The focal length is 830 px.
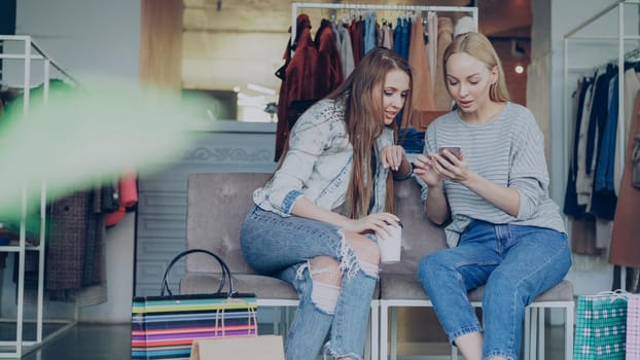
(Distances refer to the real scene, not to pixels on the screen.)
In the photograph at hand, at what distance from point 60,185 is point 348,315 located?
226 centimetres

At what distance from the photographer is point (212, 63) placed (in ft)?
22.8

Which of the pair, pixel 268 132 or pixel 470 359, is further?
pixel 268 132

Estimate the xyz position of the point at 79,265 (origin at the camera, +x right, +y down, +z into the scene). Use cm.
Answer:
(-113, 41, 394)

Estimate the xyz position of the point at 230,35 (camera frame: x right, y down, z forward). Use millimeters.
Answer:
(-742, -1205, 6949)

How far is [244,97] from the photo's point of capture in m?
6.57

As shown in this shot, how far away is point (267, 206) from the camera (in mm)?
2424

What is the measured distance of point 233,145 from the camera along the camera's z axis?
4.89 metres

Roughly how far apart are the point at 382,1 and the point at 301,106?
11.2 feet

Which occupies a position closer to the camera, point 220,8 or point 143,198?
point 143,198

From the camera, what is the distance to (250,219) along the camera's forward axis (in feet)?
8.04

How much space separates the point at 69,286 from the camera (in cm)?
389

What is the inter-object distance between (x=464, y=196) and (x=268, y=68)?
15.2ft

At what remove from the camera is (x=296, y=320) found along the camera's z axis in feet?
7.06

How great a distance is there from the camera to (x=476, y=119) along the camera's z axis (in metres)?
2.47

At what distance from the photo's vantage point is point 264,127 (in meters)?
5.00

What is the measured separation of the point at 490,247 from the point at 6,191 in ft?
7.60

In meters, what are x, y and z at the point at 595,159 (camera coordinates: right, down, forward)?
(1.45, -0.11, 4.38)

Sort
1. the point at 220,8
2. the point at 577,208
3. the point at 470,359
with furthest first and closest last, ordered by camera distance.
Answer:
the point at 220,8 → the point at 577,208 → the point at 470,359

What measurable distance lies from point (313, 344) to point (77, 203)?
2235 millimetres

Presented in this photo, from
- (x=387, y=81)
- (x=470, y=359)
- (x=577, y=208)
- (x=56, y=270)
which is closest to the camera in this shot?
(x=470, y=359)

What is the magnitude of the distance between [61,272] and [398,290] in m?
2.10

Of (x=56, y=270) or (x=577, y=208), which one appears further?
(x=577, y=208)
